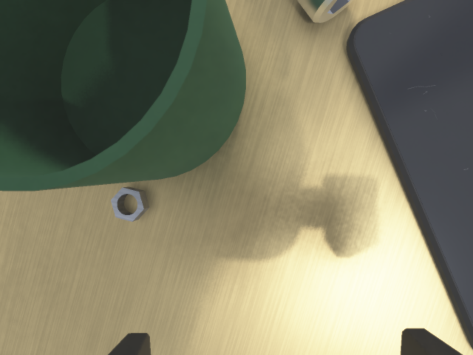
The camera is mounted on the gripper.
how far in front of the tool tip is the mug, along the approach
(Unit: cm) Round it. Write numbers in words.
seven centimetres
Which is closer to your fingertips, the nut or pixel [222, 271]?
pixel [222, 271]
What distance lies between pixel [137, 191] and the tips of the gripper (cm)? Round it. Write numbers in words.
eight centimetres
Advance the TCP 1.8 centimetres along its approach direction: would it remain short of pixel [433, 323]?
yes
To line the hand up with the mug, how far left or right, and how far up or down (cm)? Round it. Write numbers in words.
six centimetres to the left / seven centimetres up
